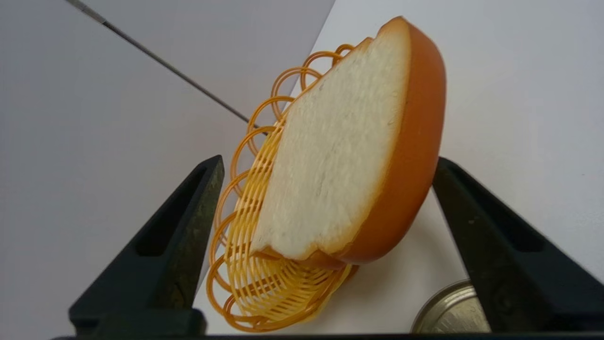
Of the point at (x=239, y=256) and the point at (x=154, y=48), the point at (x=154, y=48) is higher.
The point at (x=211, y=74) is 91 millimeters above the tabletop.
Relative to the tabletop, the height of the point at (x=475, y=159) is 0 millimeters.
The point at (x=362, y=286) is 0 millimeters above the tabletop.
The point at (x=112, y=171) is 122 millimeters above the tabletop.
